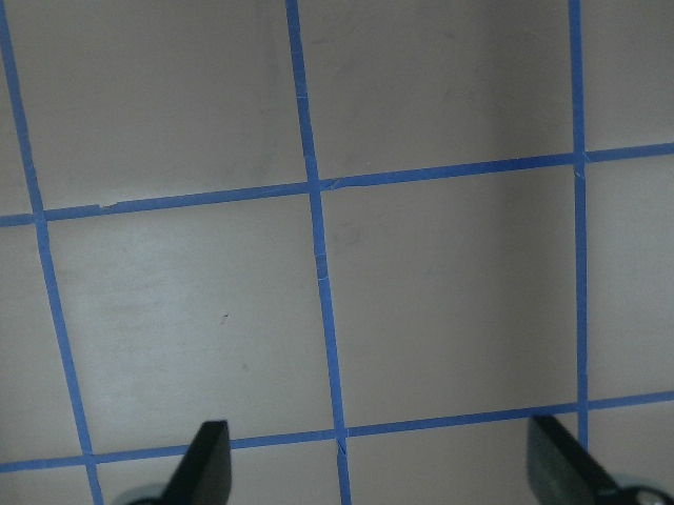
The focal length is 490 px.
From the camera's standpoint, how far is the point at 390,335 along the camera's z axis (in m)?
0.466

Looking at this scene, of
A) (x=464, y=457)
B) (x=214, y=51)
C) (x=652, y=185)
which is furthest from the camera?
(x=464, y=457)

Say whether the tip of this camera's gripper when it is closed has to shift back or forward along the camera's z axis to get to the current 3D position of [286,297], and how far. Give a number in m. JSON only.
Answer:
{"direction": "forward", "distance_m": 0.297}

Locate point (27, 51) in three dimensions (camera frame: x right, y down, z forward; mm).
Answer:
(-265, -172, 415)

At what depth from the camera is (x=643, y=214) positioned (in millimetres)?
452

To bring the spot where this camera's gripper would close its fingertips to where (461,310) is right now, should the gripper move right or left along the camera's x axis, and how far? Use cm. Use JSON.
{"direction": "right", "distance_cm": 10.4}

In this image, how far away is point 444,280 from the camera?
45.8 cm

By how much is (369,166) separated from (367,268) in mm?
93

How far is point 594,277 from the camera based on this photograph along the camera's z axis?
18.16 inches

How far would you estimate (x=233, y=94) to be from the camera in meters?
0.426

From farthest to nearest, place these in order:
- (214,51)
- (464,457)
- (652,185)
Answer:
(464,457) > (652,185) > (214,51)

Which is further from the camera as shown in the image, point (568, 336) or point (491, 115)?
point (568, 336)

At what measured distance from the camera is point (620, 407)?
19.07 inches

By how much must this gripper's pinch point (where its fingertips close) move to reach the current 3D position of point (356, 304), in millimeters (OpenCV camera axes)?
(4, -9, 300)

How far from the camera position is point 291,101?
0.428 metres

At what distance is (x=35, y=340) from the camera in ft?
1.500

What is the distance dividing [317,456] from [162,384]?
0.166 meters

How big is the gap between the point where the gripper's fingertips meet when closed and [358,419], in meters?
0.337

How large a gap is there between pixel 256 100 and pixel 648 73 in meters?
0.347

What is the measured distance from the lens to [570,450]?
0.400 ft

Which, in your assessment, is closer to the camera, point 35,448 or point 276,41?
point 276,41

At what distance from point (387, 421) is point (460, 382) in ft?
0.267

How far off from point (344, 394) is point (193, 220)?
218mm

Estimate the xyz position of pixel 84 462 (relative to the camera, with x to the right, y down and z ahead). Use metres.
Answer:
(-0.250, 0.207, 0.480)

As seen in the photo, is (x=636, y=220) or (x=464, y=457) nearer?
(x=636, y=220)

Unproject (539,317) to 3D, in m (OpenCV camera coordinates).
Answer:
(0.191, 0.062, 0.467)

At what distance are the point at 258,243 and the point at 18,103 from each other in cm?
23.8
